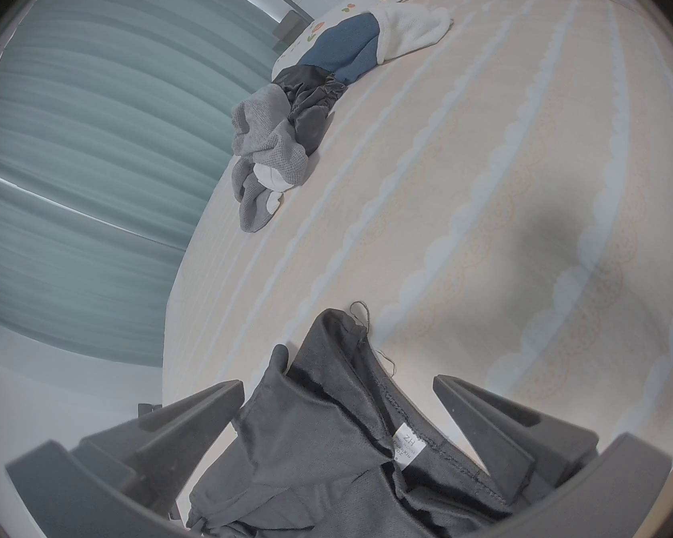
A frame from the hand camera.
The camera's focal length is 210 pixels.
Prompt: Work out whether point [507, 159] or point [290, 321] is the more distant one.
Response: point [290, 321]

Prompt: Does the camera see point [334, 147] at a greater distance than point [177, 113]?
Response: no

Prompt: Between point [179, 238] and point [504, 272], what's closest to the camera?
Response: point [504, 272]

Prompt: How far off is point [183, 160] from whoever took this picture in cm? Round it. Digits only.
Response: 106

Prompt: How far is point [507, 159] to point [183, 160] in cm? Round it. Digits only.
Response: 158

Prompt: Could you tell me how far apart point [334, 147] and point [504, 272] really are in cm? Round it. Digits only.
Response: 25

